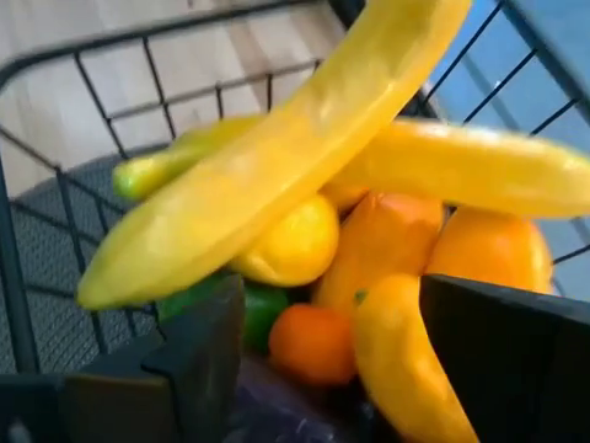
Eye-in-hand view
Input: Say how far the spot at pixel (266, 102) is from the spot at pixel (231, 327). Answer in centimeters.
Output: 23.7
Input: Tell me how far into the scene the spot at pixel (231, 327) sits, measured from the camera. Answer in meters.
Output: 0.088
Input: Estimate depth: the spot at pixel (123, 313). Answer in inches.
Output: 9.0
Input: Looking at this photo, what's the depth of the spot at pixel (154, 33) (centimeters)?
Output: 15.6
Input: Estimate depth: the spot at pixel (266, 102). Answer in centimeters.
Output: 29.7
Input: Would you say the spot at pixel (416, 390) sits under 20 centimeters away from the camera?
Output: yes
